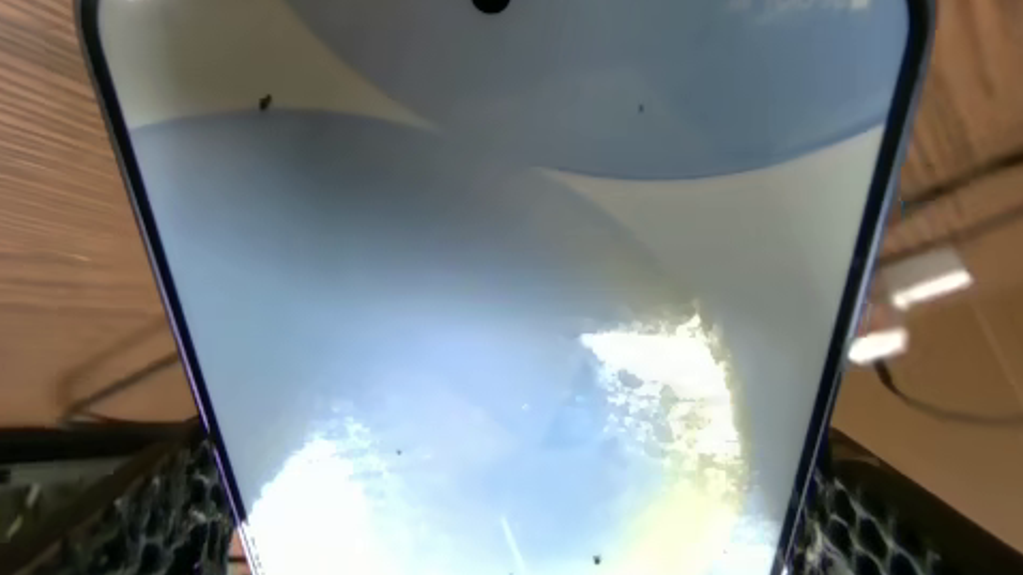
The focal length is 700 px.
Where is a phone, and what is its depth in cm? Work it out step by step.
Location: (512, 144)
Edges: (152, 259), (871, 255)
Size in pixels = sqrt((871 - 152)^2 + (259 - 255)^2) = 719 px
True size: about 7.5 cm
Distance from the camera = focal length * true size / size in pixels = 700 * 7.5 / 719 = 7.3 cm
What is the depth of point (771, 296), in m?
0.074
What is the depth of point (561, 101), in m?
0.065
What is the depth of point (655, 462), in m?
0.086
